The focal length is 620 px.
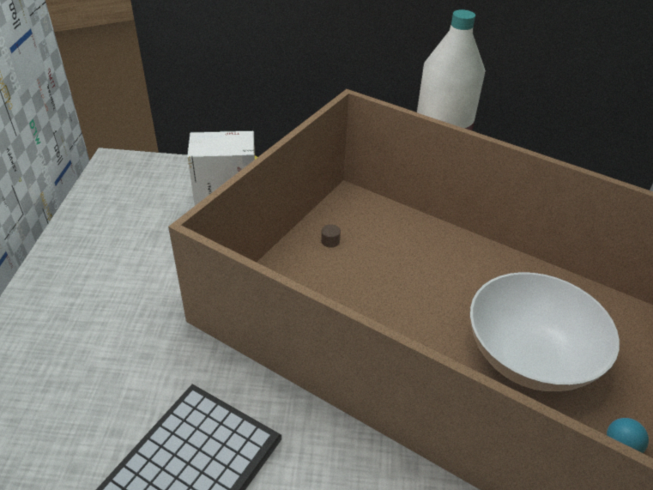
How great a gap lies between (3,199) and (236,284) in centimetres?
42.7

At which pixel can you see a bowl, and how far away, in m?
(543, 331), 0.827 m

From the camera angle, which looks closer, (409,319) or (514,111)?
(409,319)

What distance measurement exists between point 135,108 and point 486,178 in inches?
78.18

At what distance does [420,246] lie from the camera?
0.952 metres

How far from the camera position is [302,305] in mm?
658

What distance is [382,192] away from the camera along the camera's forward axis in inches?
40.89

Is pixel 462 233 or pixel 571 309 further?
pixel 462 233

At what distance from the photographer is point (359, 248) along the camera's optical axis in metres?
0.945

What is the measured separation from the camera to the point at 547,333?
32.48 inches

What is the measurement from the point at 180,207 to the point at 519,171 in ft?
1.740

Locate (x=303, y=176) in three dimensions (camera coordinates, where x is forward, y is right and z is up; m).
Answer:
(0.937, -0.035, 0.104)

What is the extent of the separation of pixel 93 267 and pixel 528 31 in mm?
914

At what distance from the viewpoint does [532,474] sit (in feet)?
1.987

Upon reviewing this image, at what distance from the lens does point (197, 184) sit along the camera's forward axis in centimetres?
87.0

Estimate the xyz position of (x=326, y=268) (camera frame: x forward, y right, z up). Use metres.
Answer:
(0.911, 0.000, -0.034)

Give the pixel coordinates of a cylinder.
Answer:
[330, 236]

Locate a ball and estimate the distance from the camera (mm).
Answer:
(629, 433), 679 mm

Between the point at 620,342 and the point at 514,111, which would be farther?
the point at 514,111

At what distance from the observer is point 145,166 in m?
1.088
